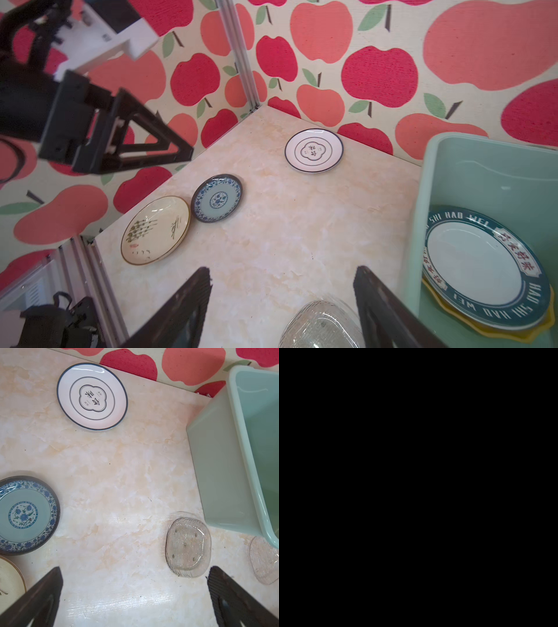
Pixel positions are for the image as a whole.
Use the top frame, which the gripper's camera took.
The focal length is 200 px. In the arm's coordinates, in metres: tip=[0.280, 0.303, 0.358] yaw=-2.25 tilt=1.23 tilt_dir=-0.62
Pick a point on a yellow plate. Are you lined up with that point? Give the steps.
Yellow plate: at (507, 333)
Going straight down, the gripper lands at: (311, 338)
Error right in the image ≈ 0.292 m
Error up in the image ≈ -0.003 m
Image right, in the arm's axes = (cos(yaw), sin(yaw)) = (cos(-2.25), sin(-2.25)) = (-0.628, -0.778)
Image up, in the arm's axes = (-sin(yaw), cos(yaw)) = (0.778, -0.628)
Move = error right · image right + error up · image up = 0.292 · (-0.628, -0.778) + (-0.003) · (0.778, -0.628) = (-0.186, -0.225) m
Target = tip + move = (0.280, 0.303) + (-0.186, -0.225) = (0.094, 0.078) m
Distance to move = √((-0.186)² + (-0.225)²) = 0.292 m
Lined up (within 0.02 m)? 0.292 ≥ 0.02, so no
